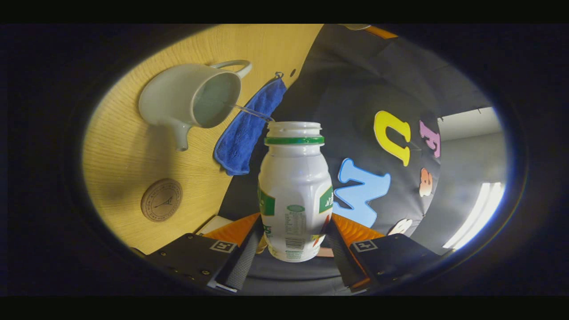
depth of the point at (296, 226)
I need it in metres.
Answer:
Close to 0.10 metres.
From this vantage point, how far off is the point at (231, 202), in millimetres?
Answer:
524 millimetres.
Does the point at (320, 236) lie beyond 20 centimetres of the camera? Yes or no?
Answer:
no
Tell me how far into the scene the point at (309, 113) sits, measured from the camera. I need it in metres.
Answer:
Somewhere near 0.54 metres.
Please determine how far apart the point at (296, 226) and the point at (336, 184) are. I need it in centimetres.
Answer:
Straight line: 51 centimetres.
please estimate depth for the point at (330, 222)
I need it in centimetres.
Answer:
The camera is 12 centimetres from the point at (330, 222).
